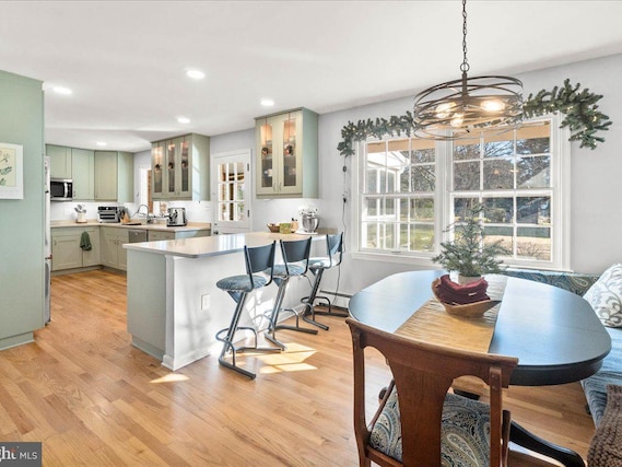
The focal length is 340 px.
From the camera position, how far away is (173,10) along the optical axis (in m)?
2.09

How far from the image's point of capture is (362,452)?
1125mm

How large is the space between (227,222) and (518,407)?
14.4 feet

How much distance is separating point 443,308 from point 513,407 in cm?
109

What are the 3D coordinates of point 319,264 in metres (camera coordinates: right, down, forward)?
(0.09, 0.31, 3.37)

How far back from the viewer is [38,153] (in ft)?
10.1

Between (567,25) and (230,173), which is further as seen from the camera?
(230,173)

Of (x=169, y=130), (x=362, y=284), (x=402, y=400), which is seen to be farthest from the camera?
(x=169, y=130)

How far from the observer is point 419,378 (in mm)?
926

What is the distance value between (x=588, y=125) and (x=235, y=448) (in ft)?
11.1

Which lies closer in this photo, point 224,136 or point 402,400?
point 402,400

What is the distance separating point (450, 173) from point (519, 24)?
143 cm

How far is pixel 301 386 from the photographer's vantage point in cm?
232

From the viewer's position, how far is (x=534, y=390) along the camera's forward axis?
228cm

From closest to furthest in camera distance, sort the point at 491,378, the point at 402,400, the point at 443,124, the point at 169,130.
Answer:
the point at 491,378 < the point at 402,400 < the point at 443,124 < the point at 169,130

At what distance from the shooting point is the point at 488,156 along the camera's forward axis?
127 inches

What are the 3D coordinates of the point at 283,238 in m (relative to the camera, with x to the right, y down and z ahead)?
(-0.30, 0.06, 3.76)

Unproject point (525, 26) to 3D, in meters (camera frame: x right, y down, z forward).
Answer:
(1.44, -1.38, 2.23)

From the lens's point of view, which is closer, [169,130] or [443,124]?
[443,124]

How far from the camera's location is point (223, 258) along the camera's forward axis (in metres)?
2.96

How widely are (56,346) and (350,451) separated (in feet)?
9.01

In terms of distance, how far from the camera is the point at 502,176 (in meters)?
3.15

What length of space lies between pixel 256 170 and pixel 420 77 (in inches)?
93.3
